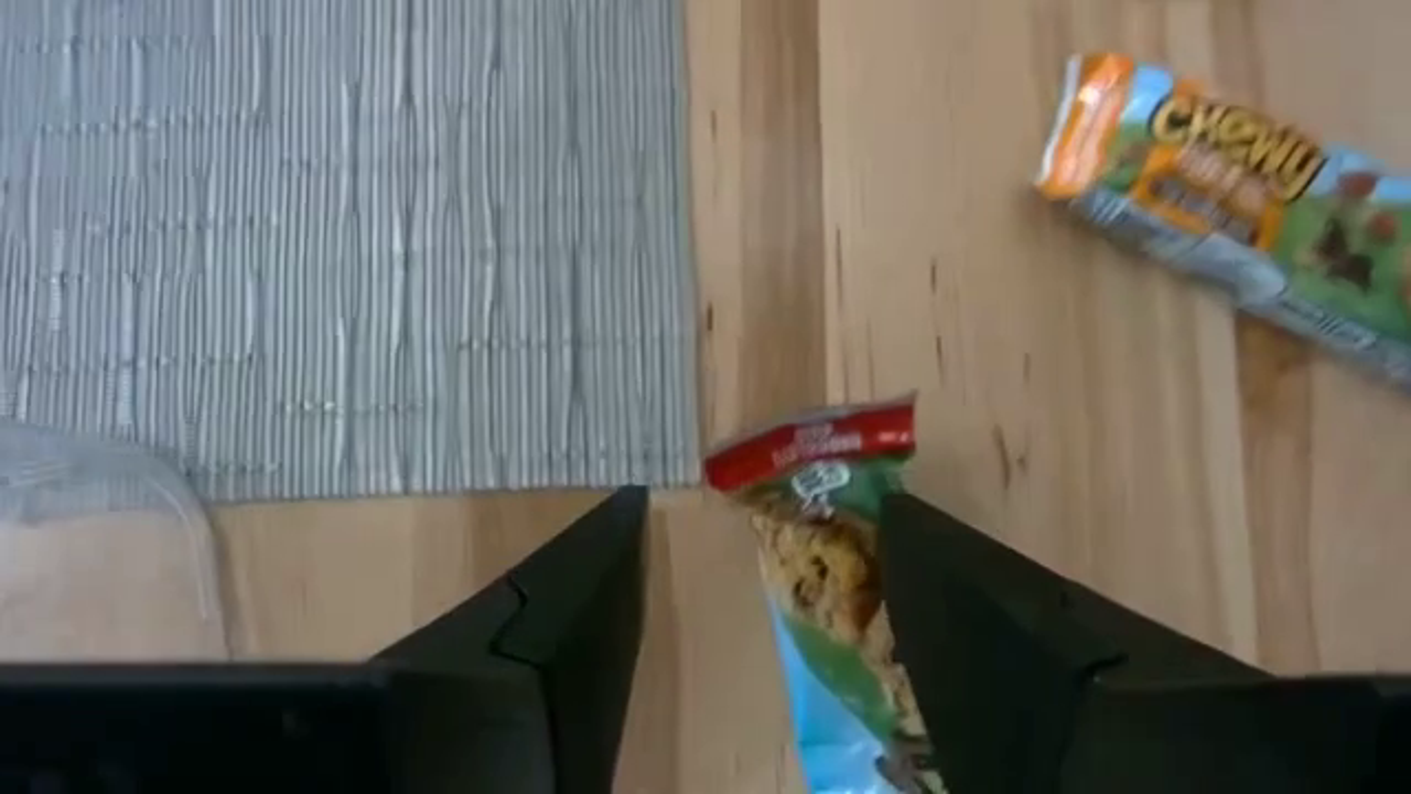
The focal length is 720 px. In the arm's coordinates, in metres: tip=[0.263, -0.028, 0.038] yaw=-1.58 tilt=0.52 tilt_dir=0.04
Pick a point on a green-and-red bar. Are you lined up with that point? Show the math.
Green-and-red bar: at (827, 550)
Going straight down, the gripper lands at: (767, 528)
Gap right in the picture ≈ 0.011 m
Gap up in the picture ≈ -0.004 m
Picture right, in the arm's axes = (cos(yaw), sin(yaw)) = (cos(-1.58), sin(-1.58)) = (-0.009, -1.000)
Picture up, in the arm's axes = (-sin(yaw), cos(yaw)) = (1.000, -0.009)
Move = gap right · picture right + gap up · picture up = 0.011 · (-0.009, -1.000) + (-0.004) · (1.000, -0.009) = (-0.004, -0.011) m
Goal = tip + move = (0.263, -0.028) + (-0.004, -0.011) = (0.259, -0.039) m
Length of the move = √((-0.004)² + (-0.011)²) = 0.012 m
Lined up (within 0.02 m)? 0.012 < 0.02, so yes
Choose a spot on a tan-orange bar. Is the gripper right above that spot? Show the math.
Tan-orange bar: at (1224, 188)
Going straight down, the gripper lands at: (767, 528)
Gap right in the picture ≈ 0.091 m
Gap up in the picture ≈ 0.066 m
Picture right, in the arm's axes = (cos(yaw), sin(yaw)) = (cos(-1.58), sin(-1.58)) = (-0.009, -1.000)
Picture up, in the arm's axes = (-sin(yaw), cos(yaw)) = (1.000, -0.009)
Move = gap right · picture right + gap up · picture up = 0.091 · (-0.009, -1.000) + 0.066 · (1.000, -0.009) = (0.065, -0.092) m
Goal = tip + move = (0.263, -0.028) + (0.065, -0.092) = (0.328, -0.120) m
Length of the move = √(0.065² + (-0.092)²) = 0.113 m
Lined up (within 0.02 m)? 0.113 ≥ 0.02, so no
